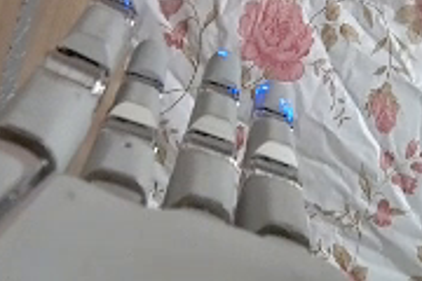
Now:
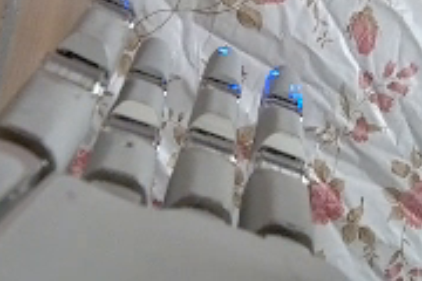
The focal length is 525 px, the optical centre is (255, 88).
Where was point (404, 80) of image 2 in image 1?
out of view
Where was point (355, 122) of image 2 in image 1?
[377, 206]
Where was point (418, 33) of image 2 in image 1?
out of view
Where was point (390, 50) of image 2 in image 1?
[412, 128]
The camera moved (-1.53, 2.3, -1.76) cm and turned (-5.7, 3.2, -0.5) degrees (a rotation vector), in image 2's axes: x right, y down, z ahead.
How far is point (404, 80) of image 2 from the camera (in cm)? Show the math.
In image 1: out of view, so can't triangulate
Estimated depth ≈ 56.1 cm
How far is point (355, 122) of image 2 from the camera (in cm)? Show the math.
In image 1: (377, 206)
Lens distortion: small, but non-square pixels can throw off triangulation
Estimated depth ≈ 56.0 cm
